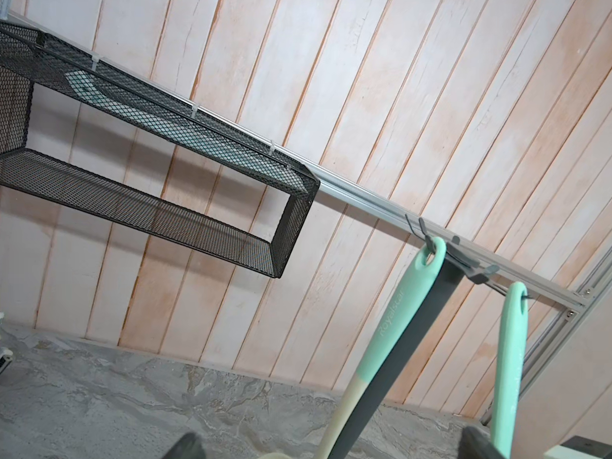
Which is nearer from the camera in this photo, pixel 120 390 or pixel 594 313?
pixel 120 390

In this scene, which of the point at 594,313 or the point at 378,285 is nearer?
the point at 378,285

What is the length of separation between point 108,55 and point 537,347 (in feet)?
3.260

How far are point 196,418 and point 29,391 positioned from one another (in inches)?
8.15

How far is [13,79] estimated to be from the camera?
15.00 inches

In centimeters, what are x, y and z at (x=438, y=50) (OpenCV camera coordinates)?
(20.5, -25.5, 51.3)

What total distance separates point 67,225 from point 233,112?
28.0cm

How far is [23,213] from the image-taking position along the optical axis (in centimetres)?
49.1

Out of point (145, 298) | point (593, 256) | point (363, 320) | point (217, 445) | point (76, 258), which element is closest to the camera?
point (217, 445)

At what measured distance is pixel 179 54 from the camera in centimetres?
46.2

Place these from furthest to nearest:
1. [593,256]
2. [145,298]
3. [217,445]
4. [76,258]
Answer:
[593,256]
[145,298]
[76,258]
[217,445]

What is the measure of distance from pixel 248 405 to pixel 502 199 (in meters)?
0.586

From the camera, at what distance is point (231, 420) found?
509 millimetres

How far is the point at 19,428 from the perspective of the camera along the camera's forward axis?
1.291ft

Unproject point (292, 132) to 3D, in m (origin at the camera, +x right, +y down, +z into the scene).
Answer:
(-0.019, -0.135, 0.517)

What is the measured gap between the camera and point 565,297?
689 mm

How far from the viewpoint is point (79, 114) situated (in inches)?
18.38

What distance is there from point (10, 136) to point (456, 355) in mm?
842

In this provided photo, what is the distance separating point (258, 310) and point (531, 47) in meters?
0.622

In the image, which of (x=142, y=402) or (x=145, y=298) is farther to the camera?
(x=145, y=298)

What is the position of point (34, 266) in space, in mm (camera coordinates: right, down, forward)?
(-393, 53, 514)

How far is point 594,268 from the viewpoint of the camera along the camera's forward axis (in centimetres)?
70.7

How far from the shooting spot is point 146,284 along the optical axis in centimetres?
55.2
